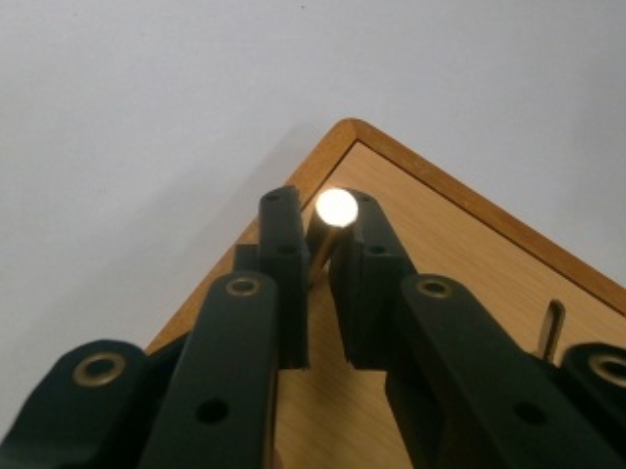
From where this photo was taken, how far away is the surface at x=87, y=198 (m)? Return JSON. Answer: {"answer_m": 0.121}
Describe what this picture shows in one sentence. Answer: A dark two-fingered gripper holds a thin pin with a bright round end above a wooden board with a raised rim, which lies on a plain pale surface.
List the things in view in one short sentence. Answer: In view are a dark gripper, a thin pin with a bright round end, another slim metal pin, a rimmed wooden board and a pale surface.
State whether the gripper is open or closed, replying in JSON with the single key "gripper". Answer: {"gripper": "closed"}
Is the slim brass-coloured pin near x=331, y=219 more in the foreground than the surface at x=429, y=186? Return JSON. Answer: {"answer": true}
